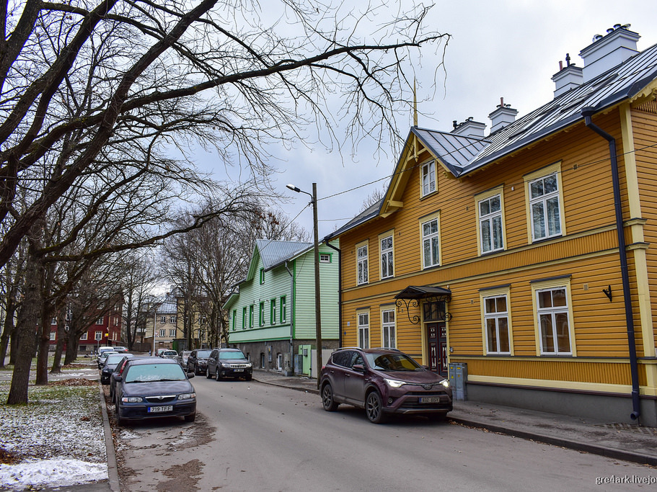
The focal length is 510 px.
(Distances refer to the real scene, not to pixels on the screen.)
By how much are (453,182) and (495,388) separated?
22.2 feet

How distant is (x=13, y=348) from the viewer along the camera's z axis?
3898 centimetres

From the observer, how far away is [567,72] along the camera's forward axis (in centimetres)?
1851

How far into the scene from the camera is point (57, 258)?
45.5 ft

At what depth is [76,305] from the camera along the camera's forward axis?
3678 cm

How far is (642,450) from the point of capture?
8.33m

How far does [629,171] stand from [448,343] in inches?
311

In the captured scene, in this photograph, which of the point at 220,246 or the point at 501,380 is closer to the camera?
the point at 501,380

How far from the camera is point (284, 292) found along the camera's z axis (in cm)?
3323

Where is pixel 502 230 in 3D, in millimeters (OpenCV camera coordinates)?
(5106, -444, 14917)

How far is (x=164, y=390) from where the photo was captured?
12.3 meters

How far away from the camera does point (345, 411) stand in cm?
1470

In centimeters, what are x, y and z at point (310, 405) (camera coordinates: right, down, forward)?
(-58, 512, 1640)

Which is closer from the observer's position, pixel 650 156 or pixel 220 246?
pixel 650 156

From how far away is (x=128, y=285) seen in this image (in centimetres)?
3695

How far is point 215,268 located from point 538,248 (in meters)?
35.1

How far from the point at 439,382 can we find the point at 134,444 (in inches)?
268

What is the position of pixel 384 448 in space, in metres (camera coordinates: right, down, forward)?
(1.02, 3.66, 9.21)

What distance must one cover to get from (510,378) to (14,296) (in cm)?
2303

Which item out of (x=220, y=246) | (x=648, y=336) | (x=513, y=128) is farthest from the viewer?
(x=220, y=246)

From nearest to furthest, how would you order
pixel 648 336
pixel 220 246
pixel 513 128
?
pixel 648 336
pixel 513 128
pixel 220 246

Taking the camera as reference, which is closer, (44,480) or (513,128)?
(44,480)

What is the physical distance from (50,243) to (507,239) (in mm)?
15096
